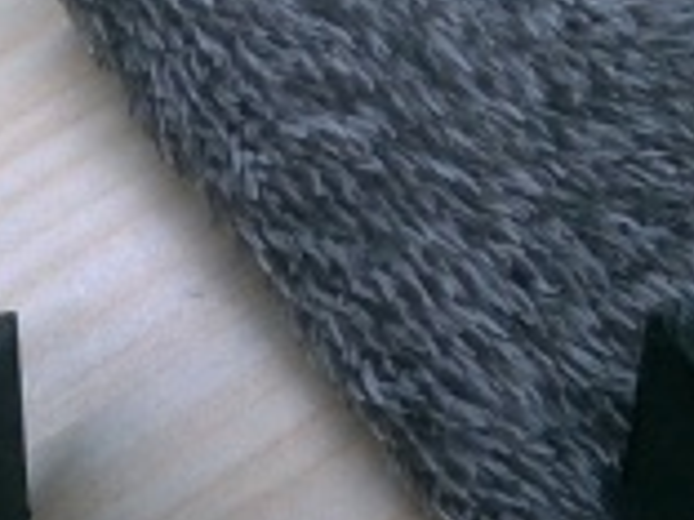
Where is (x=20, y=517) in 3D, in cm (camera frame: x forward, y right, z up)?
(9.7, -3.4, -2.7)

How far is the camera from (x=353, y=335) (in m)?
0.094

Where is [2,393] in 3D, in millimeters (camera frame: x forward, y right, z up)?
(81, -30, -12)

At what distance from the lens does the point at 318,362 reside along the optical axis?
11.0cm

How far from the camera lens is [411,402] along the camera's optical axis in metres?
0.092

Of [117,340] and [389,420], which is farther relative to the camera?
[117,340]

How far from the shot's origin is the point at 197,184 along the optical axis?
4.07 inches

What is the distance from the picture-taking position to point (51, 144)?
12.5 cm

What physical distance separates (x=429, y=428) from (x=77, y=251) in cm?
5.2

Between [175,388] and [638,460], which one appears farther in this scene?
[175,388]

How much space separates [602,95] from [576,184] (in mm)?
12

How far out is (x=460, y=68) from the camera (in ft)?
0.359

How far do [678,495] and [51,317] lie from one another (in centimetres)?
7.1

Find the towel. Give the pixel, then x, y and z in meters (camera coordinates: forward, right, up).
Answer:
(687, 91), at (0.113, 0.037, 0.018)

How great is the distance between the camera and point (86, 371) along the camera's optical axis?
0.111 meters

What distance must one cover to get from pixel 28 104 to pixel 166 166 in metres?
0.021

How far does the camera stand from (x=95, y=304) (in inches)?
4.51
